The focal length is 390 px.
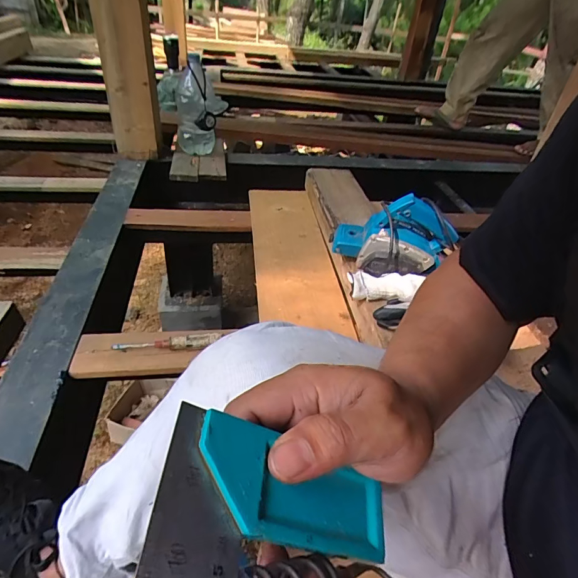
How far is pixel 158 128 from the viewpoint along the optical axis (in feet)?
5.07

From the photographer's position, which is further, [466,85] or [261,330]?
[466,85]

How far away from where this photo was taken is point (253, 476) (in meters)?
0.15

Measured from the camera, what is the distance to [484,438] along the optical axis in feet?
1.02

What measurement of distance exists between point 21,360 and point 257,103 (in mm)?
2172

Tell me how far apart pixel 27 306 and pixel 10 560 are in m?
2.00

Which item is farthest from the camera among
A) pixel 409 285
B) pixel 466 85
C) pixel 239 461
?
pixel 466 85

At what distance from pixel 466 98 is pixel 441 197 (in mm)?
854

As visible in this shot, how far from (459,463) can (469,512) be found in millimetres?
41

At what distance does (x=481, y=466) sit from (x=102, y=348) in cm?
65.9

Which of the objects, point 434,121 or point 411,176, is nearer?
point 411,176

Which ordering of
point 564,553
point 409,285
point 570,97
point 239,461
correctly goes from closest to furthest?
1. point 239,461
2. point 564,553
3. point 409,285
4. point 570,97

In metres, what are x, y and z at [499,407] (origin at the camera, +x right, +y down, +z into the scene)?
(0.184, 0.103, 0.342)

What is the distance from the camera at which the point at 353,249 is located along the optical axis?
860 mm

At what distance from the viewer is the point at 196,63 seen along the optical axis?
4.346 ft

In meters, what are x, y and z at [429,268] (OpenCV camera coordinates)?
(0.301, -0.044, 0.836)

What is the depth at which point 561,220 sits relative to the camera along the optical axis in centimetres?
24.9

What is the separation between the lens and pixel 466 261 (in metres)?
0.36

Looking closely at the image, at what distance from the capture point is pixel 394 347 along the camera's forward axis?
0.28m

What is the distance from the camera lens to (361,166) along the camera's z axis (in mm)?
1653

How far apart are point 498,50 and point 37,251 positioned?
7.506 ft

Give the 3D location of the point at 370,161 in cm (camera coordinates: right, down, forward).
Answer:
(35.2, -54.8, 168.2)

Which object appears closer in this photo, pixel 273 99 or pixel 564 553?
pixel 564 553
